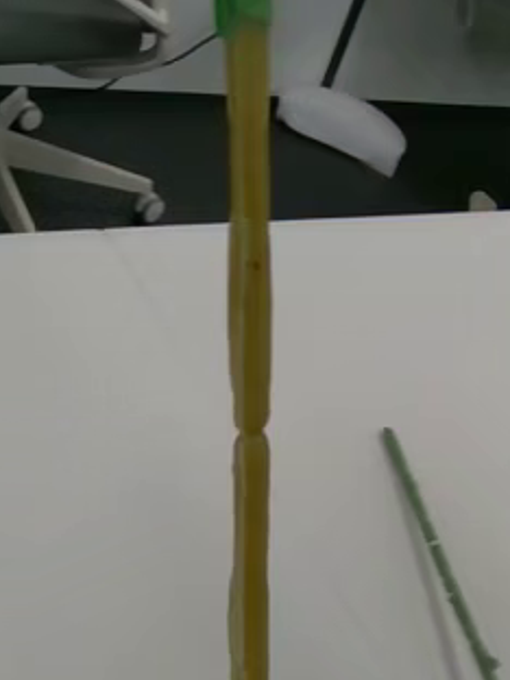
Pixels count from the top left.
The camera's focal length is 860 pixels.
How far is it from the spot at (22, 290) over to the spot at (415, 633)? I need it in cm. Answer in JSON. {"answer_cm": 25.3}
Which one's further back, the spot at (415, 633) or the spot at (203, 44)? Answer in JSON. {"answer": "spot at (203, 44)"}
I need the actual distance from the spot at (288, 600) to the spot at (367, 44), not the on-screen one. I need it in cm. Answer in JSON. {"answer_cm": 238.7}
Estimate how far from the lens the spot at (22, 290) is. I need it in cm. Answer in JSON. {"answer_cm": 43.9}
What is the direct line distance between the spot at (500, 288) and the spot at (203, 44)? I need it in cm. Answer in JSON. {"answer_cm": 179.5}
How do the spot at (288, 600) and the spot at (367, 44) compare, which is closer to the camera? Answer in JSON. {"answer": "spot at (288, 600)"}
Range to the spot at (500, 288)? I need it in cm. Answer in JSON. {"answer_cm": 59.5}
Checking: how far is the spot at (214, 460) from my camera right now? I need it in cm. Answer in JSON. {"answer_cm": 39.1}
